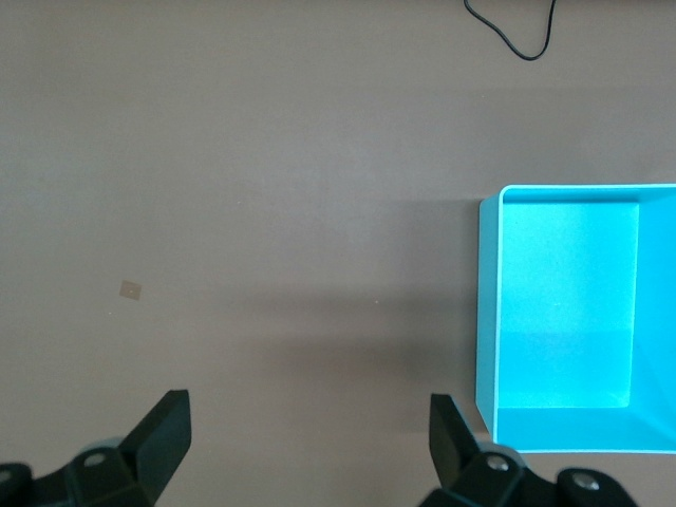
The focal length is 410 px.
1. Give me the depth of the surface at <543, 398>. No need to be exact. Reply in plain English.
The image puts the surface at <543, 398> at a depth of 23 in.
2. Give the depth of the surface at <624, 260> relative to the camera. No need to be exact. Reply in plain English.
The camera depth at the surface at <624, 260> is 22 in.
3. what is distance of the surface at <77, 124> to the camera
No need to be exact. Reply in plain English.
From the lens, the surface at <77, 124> is about 23 in away.
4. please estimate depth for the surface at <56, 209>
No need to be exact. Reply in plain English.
In camera coordinates, the surface at <56, 209> has a depth of 23 in.
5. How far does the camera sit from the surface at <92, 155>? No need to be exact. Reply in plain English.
Looking through the camera, the surface at <92, 155> is about 23 in away.
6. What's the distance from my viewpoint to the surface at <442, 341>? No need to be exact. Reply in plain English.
Judging by eye, the surface at <442, 341> is 23 in from the camera.
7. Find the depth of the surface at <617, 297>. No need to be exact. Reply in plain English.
Relative to the camera, the surface at <617, 297> sits at a depth of 22 in.
